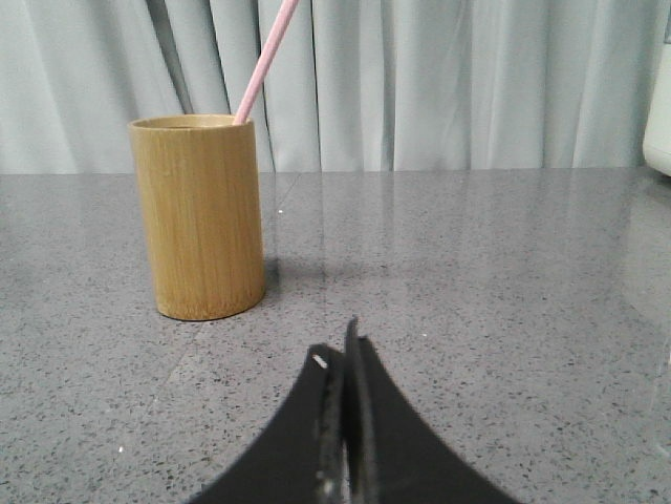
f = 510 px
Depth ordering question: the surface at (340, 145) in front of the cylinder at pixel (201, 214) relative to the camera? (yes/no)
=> no
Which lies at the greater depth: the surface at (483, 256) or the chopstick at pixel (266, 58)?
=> the surface at (483, 256)
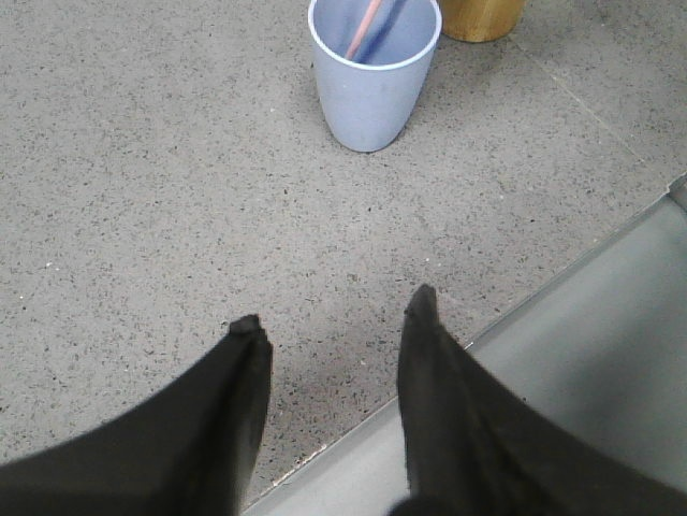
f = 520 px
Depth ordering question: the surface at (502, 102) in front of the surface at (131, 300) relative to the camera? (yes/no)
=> no
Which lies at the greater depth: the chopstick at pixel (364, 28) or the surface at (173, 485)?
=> the chopstick at pixel (364, 28)
